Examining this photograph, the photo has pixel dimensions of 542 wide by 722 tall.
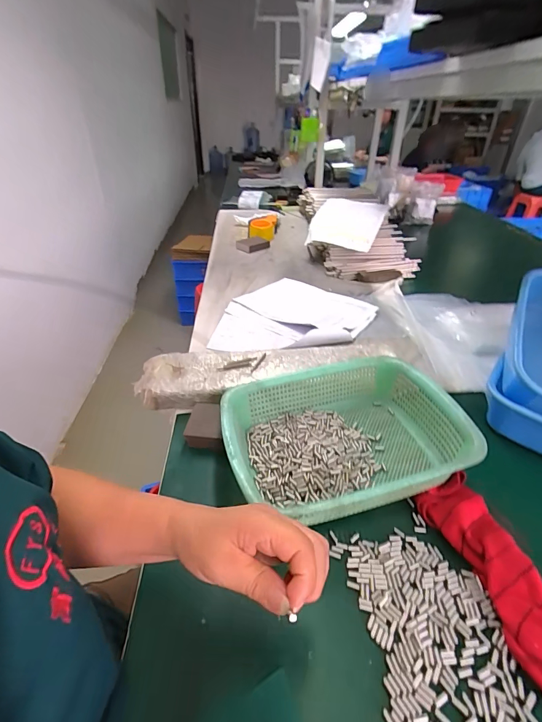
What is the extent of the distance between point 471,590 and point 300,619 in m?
0.179

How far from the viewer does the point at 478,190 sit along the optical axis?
2.304m

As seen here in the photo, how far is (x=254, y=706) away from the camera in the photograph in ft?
0.978

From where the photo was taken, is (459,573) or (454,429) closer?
(459,573)

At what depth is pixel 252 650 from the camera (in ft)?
1.076

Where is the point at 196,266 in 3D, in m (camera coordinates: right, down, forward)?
(-0.419, -0.529, 2.012)

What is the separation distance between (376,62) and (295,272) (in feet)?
1.703

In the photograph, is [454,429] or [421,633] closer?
[421,633]

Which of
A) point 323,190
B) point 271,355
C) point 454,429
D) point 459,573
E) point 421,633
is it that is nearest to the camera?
point 421,633

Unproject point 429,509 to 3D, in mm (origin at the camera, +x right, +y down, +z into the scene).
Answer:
(188, 177, 427)

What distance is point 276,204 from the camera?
1.737 meters

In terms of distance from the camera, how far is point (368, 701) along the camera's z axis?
0.298 meters

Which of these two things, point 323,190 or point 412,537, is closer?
point 412,537

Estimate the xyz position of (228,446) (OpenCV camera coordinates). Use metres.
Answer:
(-0.051, 0.101, 0.424)

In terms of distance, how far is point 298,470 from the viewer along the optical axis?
0.454 metres

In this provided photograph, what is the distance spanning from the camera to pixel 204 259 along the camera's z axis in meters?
2.007

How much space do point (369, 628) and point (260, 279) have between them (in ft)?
2.788

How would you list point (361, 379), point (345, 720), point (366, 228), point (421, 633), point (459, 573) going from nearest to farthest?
point (345, 720) < point (421, 633) < point (459, 573) < point (361, 379) < point (366, 228)

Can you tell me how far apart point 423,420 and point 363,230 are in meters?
0.760

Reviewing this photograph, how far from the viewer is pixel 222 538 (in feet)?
0.893

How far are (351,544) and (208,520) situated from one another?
20.1cm

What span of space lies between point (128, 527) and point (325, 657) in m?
0.212

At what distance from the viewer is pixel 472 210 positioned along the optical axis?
1.771 meters
